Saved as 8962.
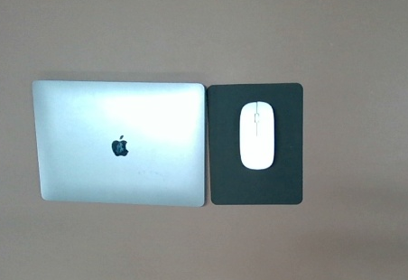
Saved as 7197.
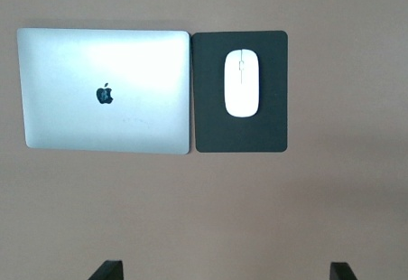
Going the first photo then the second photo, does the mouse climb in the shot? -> Yes
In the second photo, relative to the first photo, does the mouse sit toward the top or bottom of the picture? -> Top
